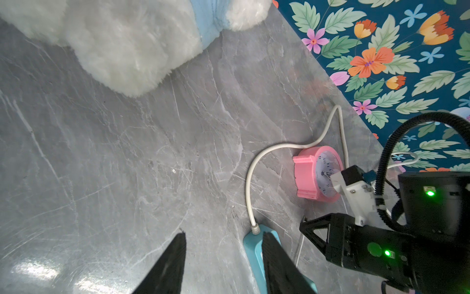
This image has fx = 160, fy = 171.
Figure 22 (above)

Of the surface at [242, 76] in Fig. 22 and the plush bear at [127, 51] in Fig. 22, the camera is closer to the plush bear at [127, 51] in Fig. 22.
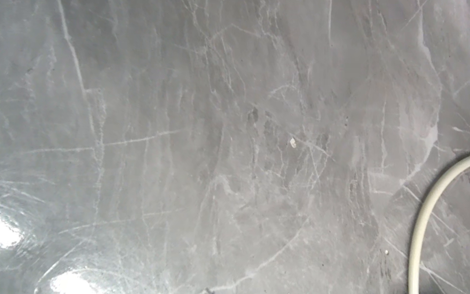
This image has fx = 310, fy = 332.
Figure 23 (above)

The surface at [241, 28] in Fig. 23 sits 7.5 inches from the camera.
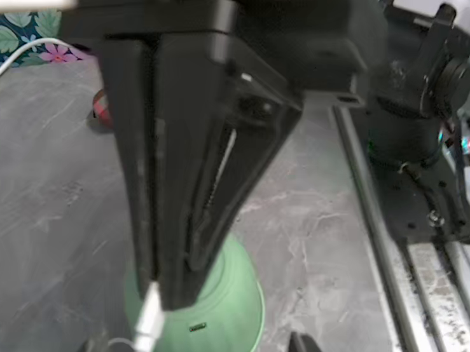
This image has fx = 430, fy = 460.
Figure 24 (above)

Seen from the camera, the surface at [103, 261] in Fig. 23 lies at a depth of 7.4 inches.
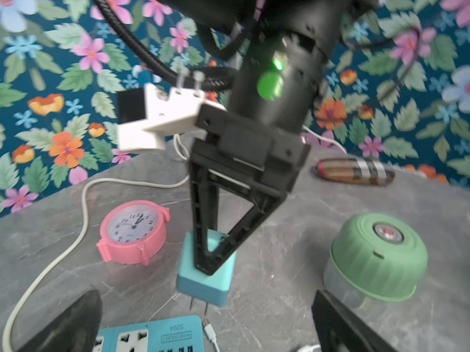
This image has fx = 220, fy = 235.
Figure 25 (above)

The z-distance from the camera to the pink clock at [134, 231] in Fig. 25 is 13.5 inches.
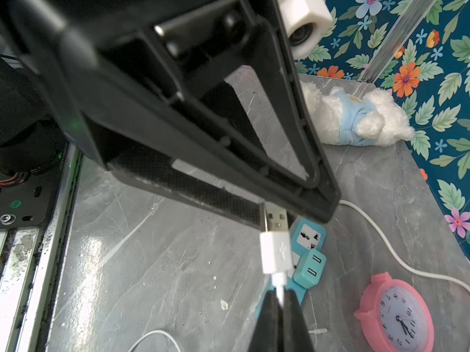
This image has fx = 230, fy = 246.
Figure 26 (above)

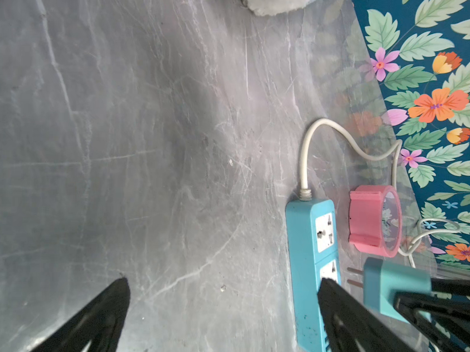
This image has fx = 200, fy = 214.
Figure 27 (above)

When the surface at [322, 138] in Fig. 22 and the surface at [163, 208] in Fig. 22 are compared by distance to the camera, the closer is the surface at [163, 208] in Fig. 22.
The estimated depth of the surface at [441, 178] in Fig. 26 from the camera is 18.0 inches.
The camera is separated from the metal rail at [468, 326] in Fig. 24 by 13.7 inches.
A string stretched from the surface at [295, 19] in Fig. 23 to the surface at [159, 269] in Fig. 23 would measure 6.4 inches.
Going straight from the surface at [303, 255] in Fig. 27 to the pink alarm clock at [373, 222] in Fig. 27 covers 6.0 inches.
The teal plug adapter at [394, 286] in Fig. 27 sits 7.2 inches from the camera.
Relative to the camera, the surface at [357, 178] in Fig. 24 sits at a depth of 17.6 inches.
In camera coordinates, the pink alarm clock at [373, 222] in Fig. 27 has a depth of 11.5 inches.
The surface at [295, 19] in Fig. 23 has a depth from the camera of 7.6 inches.
